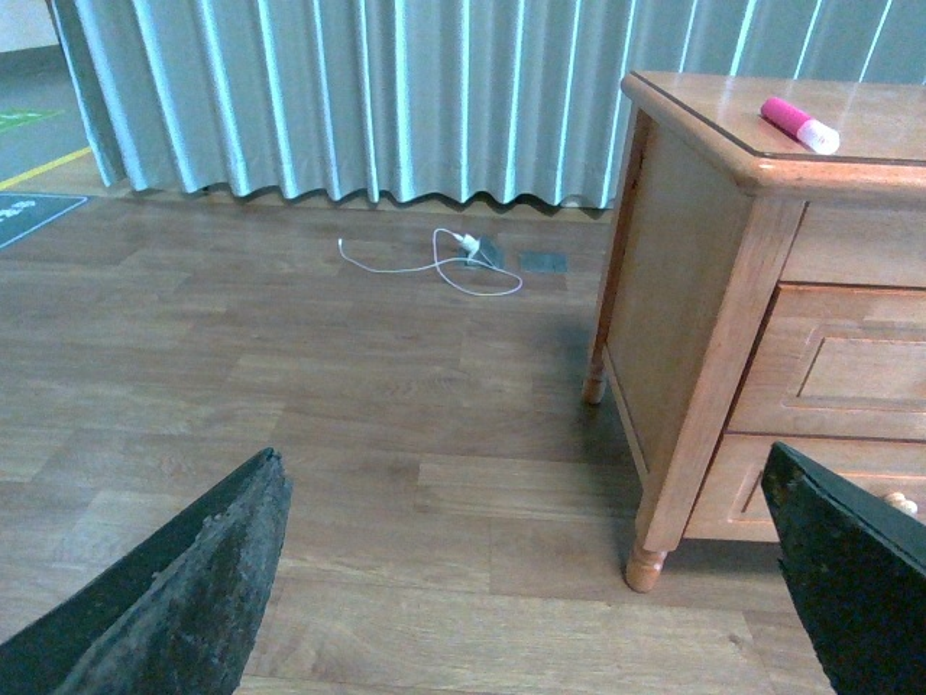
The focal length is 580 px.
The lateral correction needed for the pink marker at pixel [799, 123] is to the right.
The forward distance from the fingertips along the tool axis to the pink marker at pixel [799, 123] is 37.0 centimetres.
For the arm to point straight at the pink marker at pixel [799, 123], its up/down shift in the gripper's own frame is 0.4 centimetres up.
